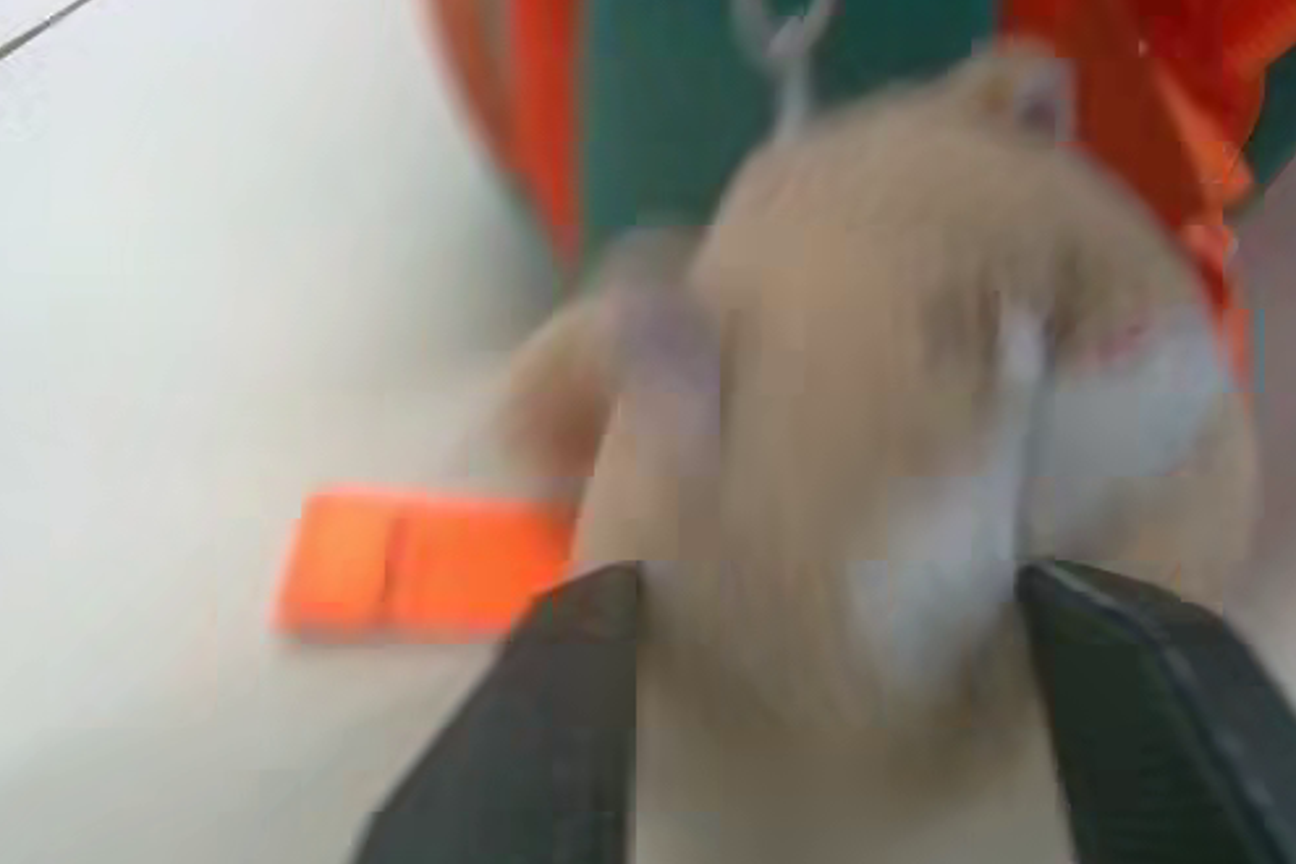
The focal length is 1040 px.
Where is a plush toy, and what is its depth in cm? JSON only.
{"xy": [925, 367], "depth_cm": 9.0}
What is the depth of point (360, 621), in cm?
13.9
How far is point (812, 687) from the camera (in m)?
0.091
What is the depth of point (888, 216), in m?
0.096
